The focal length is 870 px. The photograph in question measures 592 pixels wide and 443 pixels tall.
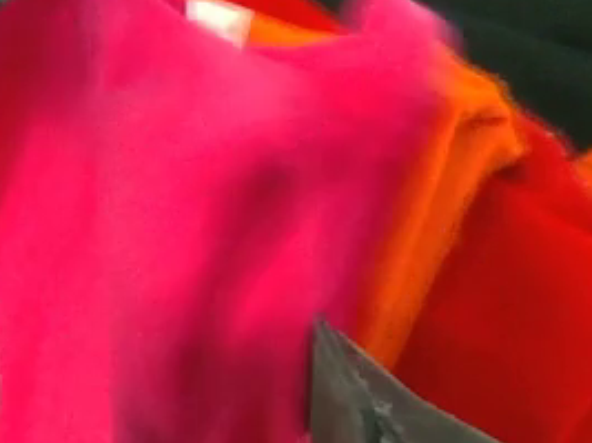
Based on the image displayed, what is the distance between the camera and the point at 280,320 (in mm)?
180

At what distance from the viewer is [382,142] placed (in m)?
0.185

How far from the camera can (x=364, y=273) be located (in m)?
0.187

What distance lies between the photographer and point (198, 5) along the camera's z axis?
268 mm

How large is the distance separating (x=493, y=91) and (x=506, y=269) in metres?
0.038

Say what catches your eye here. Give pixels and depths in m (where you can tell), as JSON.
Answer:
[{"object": "bright orange t-shirt", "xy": [444, 198], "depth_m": 0.192}, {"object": "red t-shirt", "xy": [579, 346], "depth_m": 0.182}, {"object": "pink cloth", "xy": [138, 211]}]

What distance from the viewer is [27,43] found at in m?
0.287

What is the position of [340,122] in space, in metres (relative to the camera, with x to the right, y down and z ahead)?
(0.009, -0.021, 0.188)

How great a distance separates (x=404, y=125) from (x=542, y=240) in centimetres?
3.8

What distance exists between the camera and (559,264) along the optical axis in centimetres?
18.7

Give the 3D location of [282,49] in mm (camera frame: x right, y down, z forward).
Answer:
(-4, -44, 226)

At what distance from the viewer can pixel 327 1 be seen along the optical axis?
0.313m

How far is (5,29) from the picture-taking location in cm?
29.1

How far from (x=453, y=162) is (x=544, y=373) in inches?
1.86

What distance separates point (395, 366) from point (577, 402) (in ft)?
0.130
